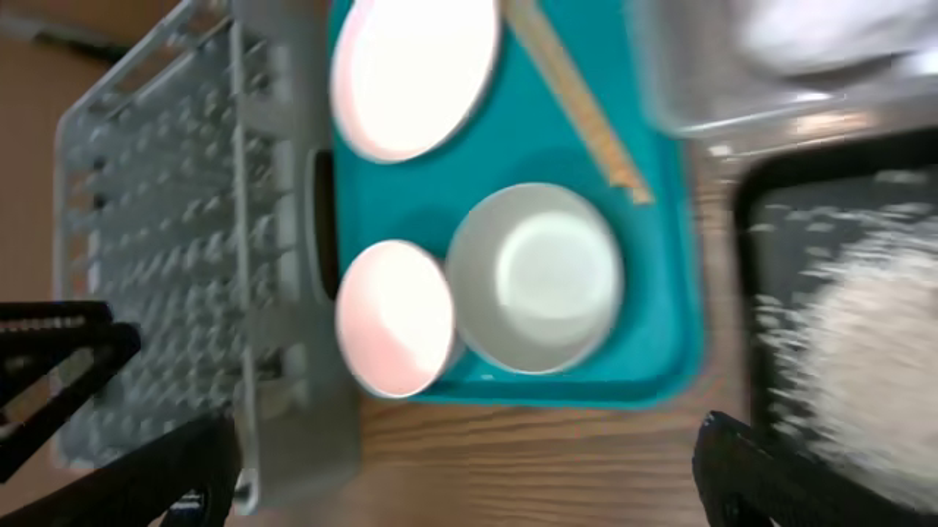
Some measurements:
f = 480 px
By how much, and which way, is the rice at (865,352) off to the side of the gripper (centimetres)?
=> right by 20.2 centimetres
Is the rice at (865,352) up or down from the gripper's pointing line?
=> down
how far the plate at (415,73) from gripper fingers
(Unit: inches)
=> 15.0 inches
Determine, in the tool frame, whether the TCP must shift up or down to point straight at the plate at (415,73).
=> up
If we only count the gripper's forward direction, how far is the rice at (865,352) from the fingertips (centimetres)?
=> 12.8 centimetres
